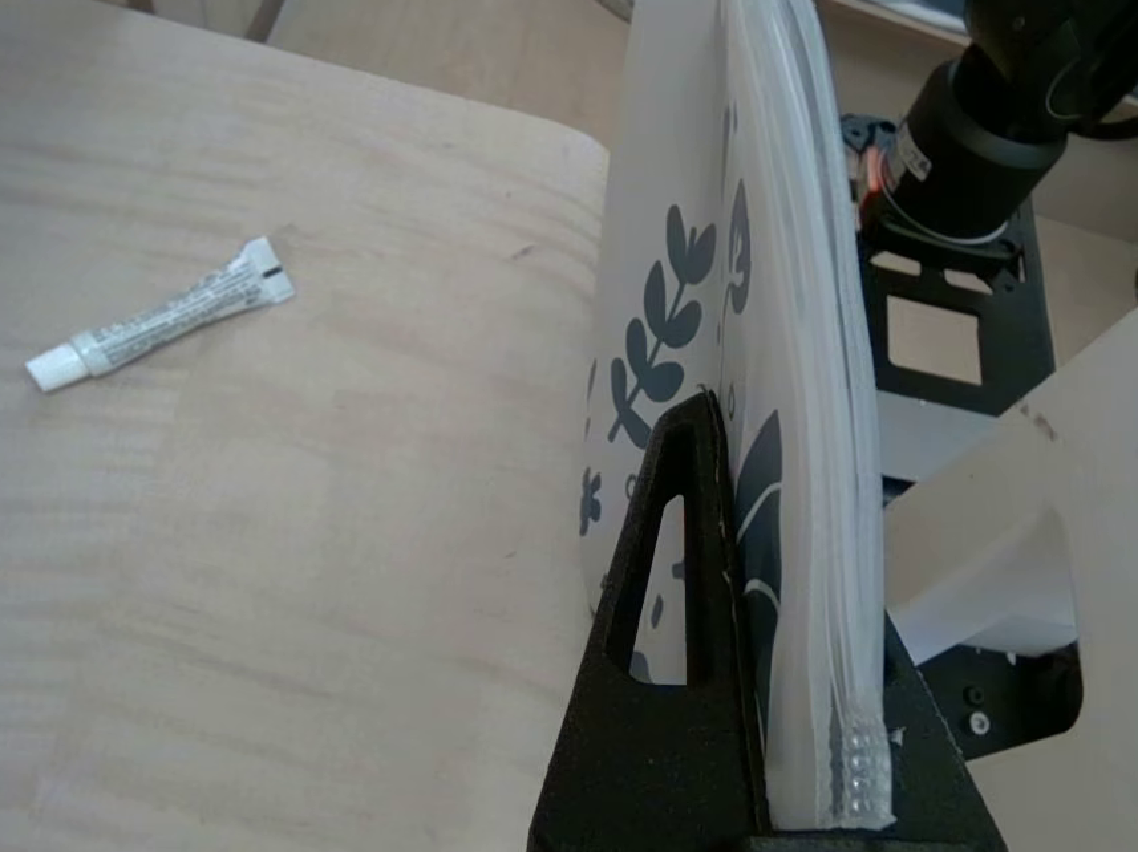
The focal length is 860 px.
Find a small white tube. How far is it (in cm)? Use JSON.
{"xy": [160, 316], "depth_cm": 25.1}
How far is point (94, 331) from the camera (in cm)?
24.6
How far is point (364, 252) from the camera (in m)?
0.29
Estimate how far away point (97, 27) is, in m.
0.30
